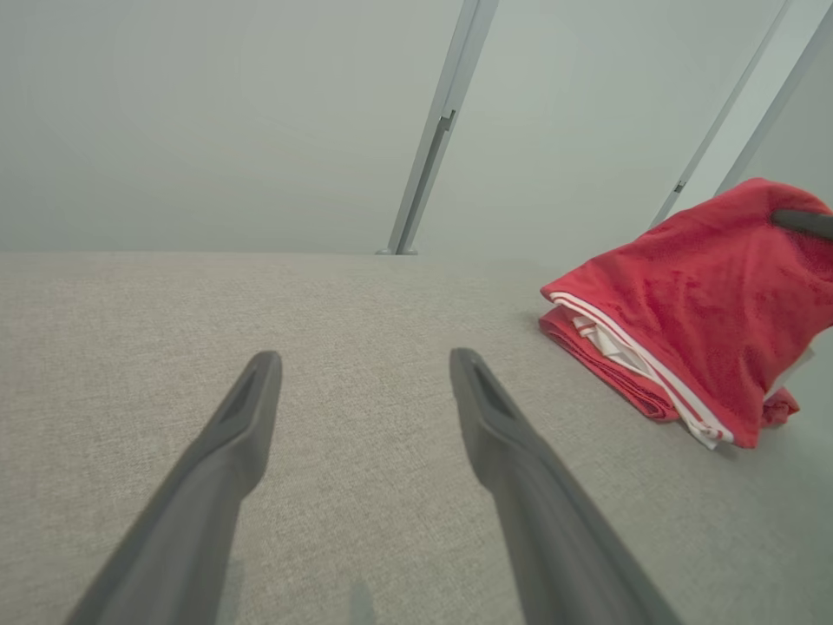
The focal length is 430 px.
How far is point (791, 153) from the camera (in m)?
0.99
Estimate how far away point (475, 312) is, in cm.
37.4
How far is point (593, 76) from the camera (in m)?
0.82
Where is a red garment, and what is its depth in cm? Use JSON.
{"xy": [714, 296], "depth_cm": 31.7}
